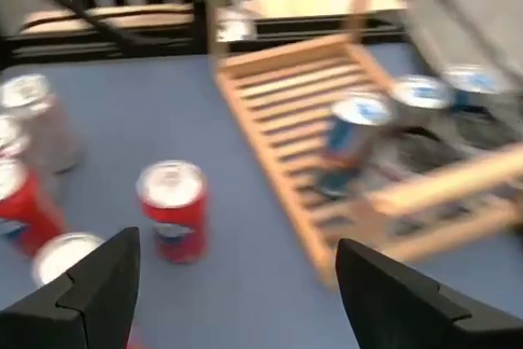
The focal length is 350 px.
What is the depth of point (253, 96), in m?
0.562
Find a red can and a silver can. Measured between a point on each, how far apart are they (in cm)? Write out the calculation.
Red can: pixel (170, 186), depth ≈ 32.2 cm
Silver can: pixel (27, 98), depth ≈ 39.6 cm
Difference across the image ≈ 19.9 cm
Depth difference = 39.6 - 32.2 = 7.4 cm
Straight-line distance = sqrt(difference across the image^2 + depth difference^2) = sqrt(19.9^2 + 7.4^2) = 21.2 cm
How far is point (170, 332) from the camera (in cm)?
36.4
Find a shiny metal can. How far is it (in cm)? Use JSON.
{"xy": [421, 95], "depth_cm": 36.0}
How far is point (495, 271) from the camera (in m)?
0.394
